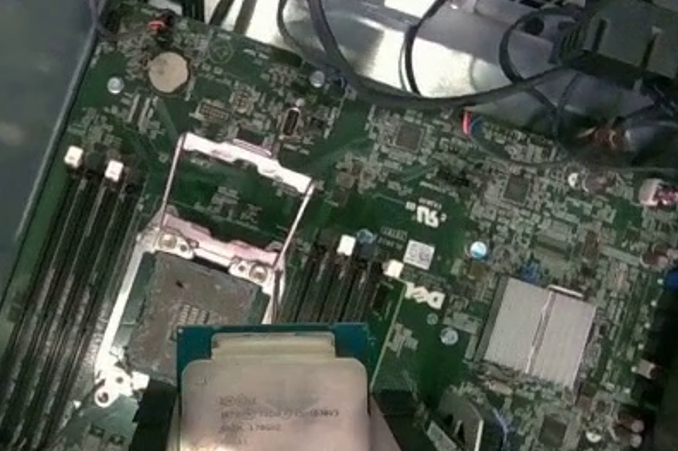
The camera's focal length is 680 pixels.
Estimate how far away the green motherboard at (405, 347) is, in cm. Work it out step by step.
Real span ≈ 30.7 cm
Endpoints: (33, 220), (642, 429)
Span in the image = √((642 - 33)² + (429 - 220)²) = 644 px
Depth = focal length · real span / span in the image = 680 · 30.7 / 644 = 32.4 cm
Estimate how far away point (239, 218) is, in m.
0.335
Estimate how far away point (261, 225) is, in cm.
33.4
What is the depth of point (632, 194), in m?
0.332
